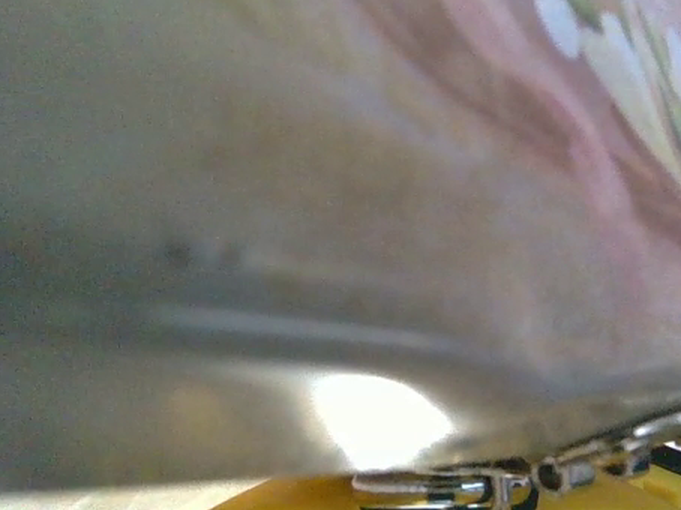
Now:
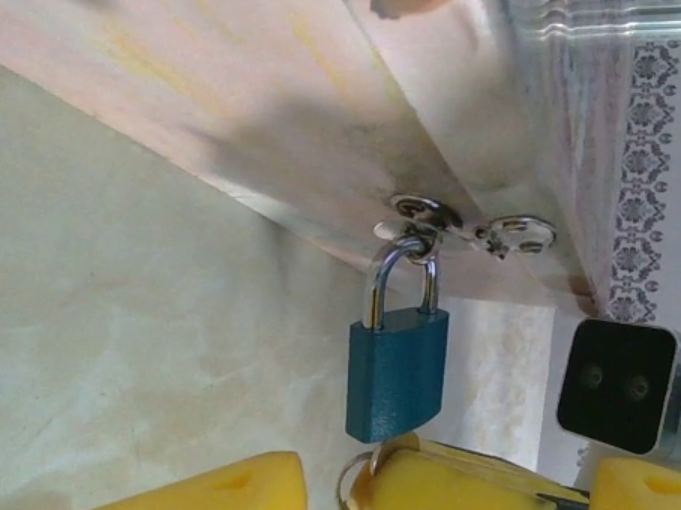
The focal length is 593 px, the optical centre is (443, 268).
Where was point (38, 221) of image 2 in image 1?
out of view
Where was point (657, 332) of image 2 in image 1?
moved
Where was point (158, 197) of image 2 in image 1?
out of view
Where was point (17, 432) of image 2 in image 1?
out of view
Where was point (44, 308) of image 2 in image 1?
out of view
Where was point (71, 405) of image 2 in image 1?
out of view
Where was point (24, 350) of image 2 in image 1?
out of view
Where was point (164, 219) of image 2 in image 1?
out of view
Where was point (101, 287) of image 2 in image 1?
out of view
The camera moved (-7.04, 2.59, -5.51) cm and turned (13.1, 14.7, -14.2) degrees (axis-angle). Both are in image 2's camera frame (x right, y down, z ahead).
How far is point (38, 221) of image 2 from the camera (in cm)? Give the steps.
Match in image 1: out of view, so can't triangulate
Estimated depth ≈ 10.2 cm
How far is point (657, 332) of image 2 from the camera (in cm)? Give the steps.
Match in image 1: it moved, so can't triangulate
Estimated depth ≈ 19.1 cm
